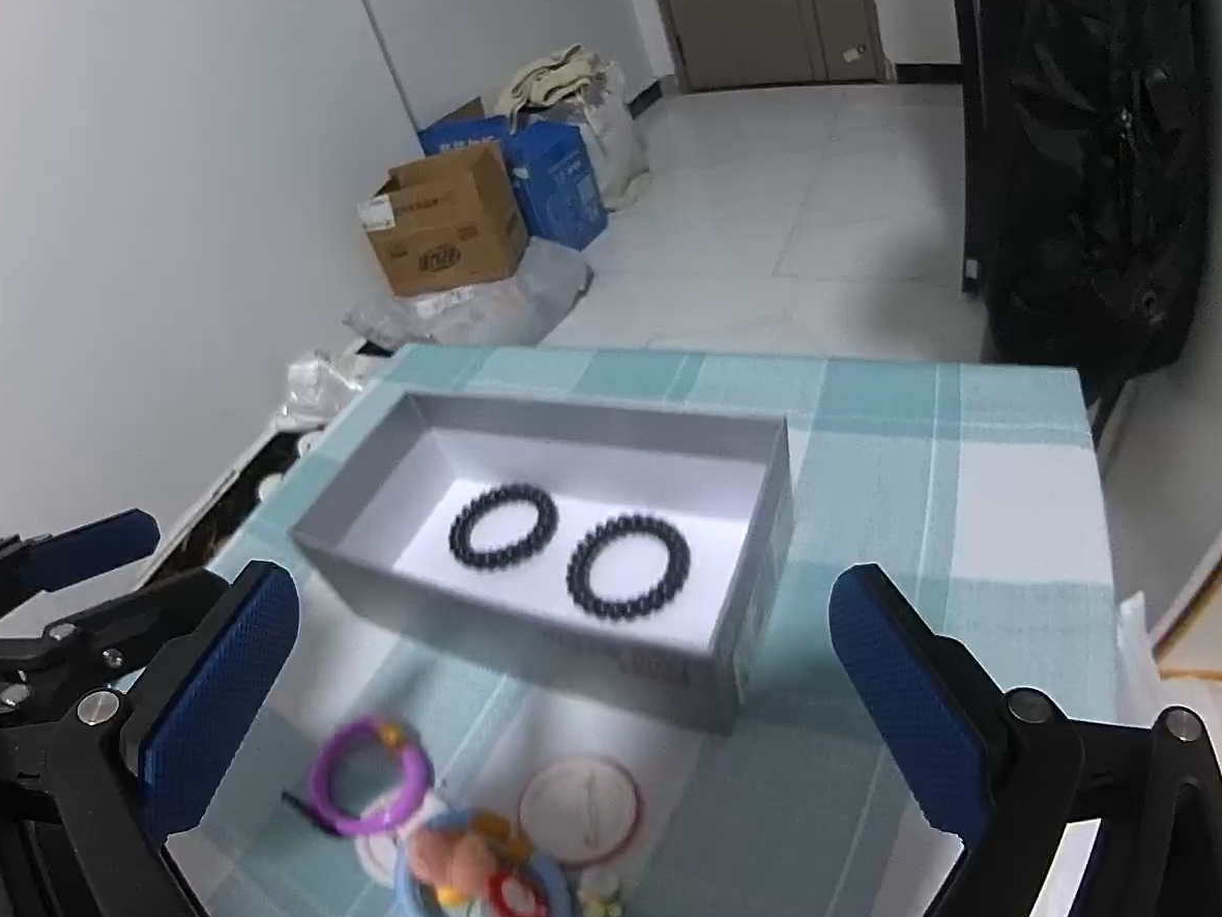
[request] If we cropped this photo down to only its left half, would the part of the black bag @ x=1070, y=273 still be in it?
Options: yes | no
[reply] no
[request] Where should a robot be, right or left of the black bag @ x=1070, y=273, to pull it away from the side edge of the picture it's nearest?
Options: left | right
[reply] left
